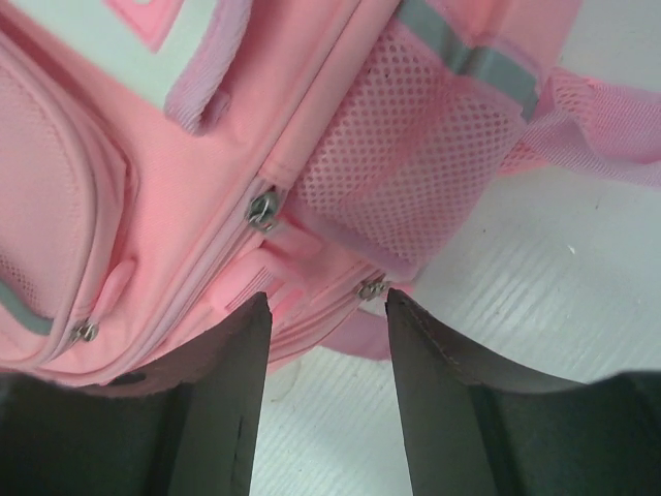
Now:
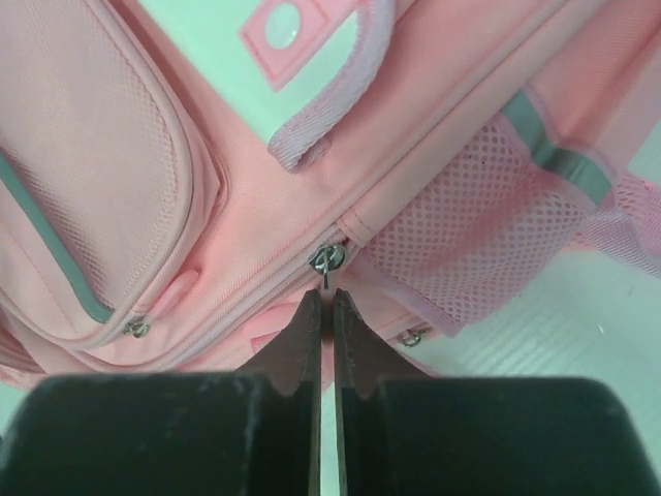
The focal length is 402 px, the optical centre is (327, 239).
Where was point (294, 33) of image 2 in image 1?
out of view
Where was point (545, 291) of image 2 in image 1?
[509, 222]
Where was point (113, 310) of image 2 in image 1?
[52, 320]
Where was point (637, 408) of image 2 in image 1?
[620, 323]
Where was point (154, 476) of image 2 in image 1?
on the gripper
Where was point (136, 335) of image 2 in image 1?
[86, 338]
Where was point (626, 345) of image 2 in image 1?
[599, 261]
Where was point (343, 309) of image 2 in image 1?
on the gripper
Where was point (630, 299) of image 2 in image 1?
[596, 213]
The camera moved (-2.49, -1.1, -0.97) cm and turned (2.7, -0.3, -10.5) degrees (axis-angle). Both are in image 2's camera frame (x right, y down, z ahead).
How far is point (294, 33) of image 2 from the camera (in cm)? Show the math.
Match in image 1: out of view, so can't triangulate
Depth ~ 12.9 cm
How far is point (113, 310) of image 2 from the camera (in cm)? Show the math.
Match in image 1: (52, 320)
Lens distortion: small
Corrected for the turn = (52, 320) rotated by (-2.7, 0.3, 10.5) degrees = (41, 288)
Shift in x = 41 - 113 = -72 px
Pixels from centre = 41 - 327 = -286 px
Depth = (focal length * move right - pixels from centre * move ahead) / shift = (402 * (-2.49) - (-286) * (-0.97)) / (-72) = (-1000.98 - 277.42) / (-72) = -1278.4 / (-72) = 17.8 cm
